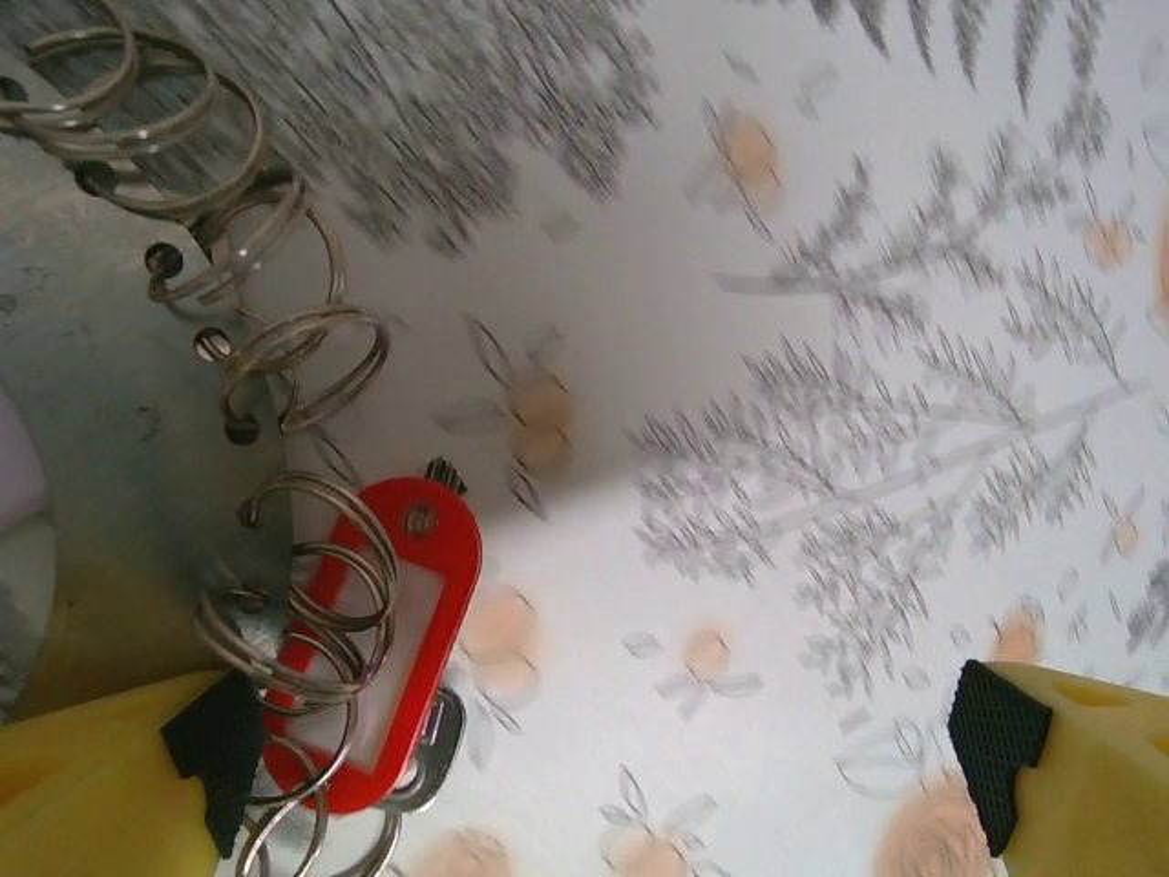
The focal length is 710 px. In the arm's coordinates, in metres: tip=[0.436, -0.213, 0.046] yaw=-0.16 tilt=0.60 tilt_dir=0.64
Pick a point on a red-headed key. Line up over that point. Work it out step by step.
Red-headed key: at (371, 631)
Where the gripper would land: (532, 641)
Gap right in the image ≈ -0.028 m
Gap up in the image ≈ 0.008 m
Image right, in the arm's axes = (cos(yaw), sin(yaw)) = (cos(-0.16), sin(-0.16)) = (0.987, -0.159)
Image up, in the arm's axes = (-sin(yaw), cos(yaw)) = (0.159, 0.987)
Move = gap right × image right + gap up × image up = -0.028 × (0.987, -0.159) + 0.008 × (0.159, 0.987) = (-0.026, 0.012) m
Goal = tip + move = (0.436, -0.213) + (-0.026, 0.012) = (0.410, -0.201) m
Length of the move = √((-0.026)² + 0.012²) = 0.029 m
Lined up already (within 0.02 m)? 0.029 ≥ 0.02, so no
